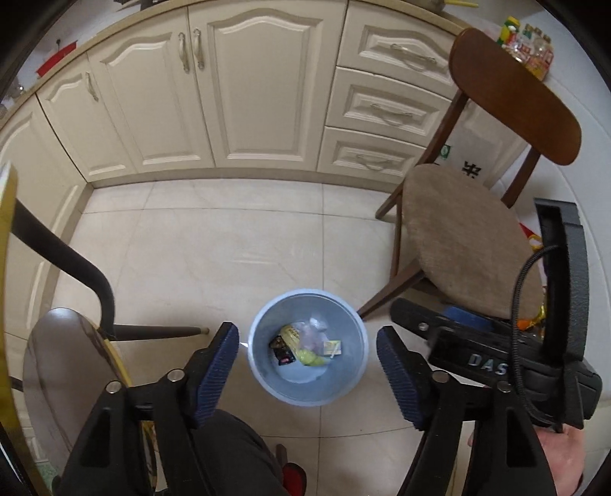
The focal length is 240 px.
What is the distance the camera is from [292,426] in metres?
0.633

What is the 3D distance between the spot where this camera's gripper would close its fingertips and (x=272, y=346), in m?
0.598

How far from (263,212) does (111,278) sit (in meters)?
0.684

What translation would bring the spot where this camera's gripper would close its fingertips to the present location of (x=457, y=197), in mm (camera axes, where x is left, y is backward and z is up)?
(-345, -337, 198)

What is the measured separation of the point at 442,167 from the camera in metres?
0.509

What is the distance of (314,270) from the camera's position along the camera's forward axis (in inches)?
33.09

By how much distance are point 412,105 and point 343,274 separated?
0.616 meters

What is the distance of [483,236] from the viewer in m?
0.434

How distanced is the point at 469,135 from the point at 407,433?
1.055 m

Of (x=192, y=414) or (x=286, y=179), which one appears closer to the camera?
(x=192, y=414)

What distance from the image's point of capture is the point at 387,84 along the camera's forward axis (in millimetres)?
519

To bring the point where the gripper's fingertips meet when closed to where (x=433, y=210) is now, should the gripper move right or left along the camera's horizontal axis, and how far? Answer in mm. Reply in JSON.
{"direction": "right", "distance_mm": 256}

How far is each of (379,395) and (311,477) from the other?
14.15 inches

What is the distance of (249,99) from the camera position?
595 millimetres

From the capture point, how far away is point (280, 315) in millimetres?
612

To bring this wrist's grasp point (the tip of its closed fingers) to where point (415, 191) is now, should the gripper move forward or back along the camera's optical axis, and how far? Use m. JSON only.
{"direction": "forward", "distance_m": 0.324}

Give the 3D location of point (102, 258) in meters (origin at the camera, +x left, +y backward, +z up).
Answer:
(0.866, -0.771, 0.043)

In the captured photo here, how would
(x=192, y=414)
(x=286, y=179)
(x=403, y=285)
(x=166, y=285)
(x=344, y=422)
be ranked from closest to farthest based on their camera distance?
(x=192, y=414) → (x=403, y=285) → (x=344, y=422) → (x=166, y=285) → (x=286, y=179)

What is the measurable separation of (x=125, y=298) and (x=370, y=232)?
3.200ft

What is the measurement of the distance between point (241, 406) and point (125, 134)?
3.490 ft

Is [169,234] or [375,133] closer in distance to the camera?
[375,133]

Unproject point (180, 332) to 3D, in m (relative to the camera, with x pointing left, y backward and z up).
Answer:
(0.326, -0.560, -0.165)

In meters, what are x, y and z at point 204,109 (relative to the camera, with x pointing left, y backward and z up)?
(0.326, -0.613, 0.511)

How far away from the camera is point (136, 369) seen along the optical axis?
63.9cm

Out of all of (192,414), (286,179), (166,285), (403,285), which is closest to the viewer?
(192,414)

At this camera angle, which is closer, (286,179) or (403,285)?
(403,285)

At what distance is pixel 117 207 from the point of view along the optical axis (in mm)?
867
